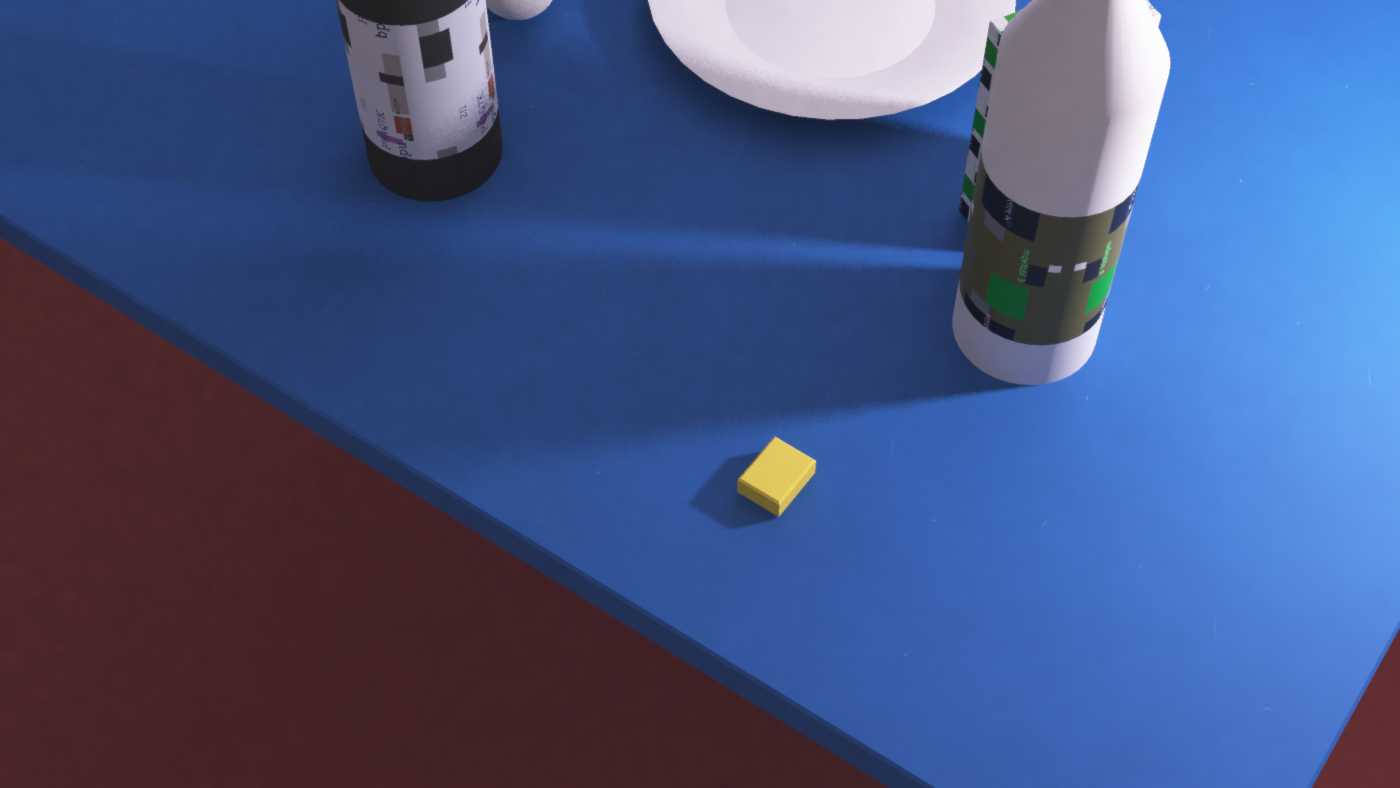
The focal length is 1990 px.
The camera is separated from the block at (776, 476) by 1.14 m.
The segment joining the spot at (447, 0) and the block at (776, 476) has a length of 0.33 m.
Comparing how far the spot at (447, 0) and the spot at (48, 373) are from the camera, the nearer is the spot at (447, 0).
